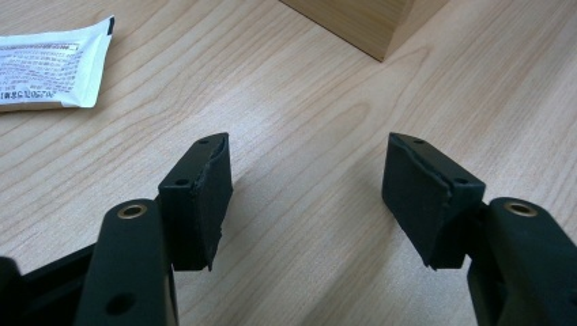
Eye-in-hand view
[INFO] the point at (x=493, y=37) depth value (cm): 14.7
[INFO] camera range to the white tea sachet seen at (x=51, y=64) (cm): 12.4
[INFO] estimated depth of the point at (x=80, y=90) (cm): 11.7
